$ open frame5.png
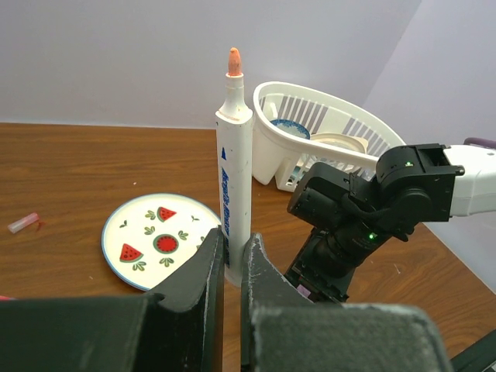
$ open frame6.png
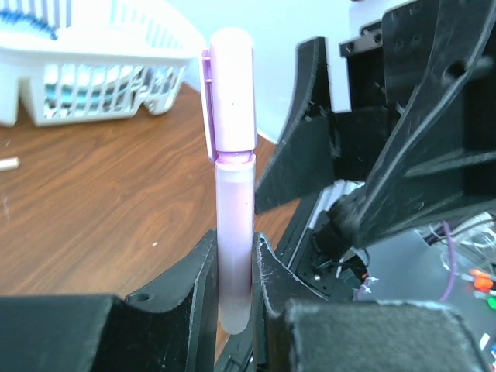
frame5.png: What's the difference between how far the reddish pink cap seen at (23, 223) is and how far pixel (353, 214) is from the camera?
About 116 mm
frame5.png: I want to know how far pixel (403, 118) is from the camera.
About 918 mm
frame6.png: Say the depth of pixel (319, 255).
About 558 mm
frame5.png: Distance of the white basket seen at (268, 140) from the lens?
About 632 mm
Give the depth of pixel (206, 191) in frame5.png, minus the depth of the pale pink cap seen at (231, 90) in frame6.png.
547 mm
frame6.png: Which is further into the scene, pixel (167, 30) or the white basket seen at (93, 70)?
Pixel (167, 30)
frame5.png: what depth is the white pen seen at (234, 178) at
About 110 mm
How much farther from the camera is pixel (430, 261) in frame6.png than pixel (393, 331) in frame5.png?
678 mm
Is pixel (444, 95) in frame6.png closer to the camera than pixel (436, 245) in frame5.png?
Yes
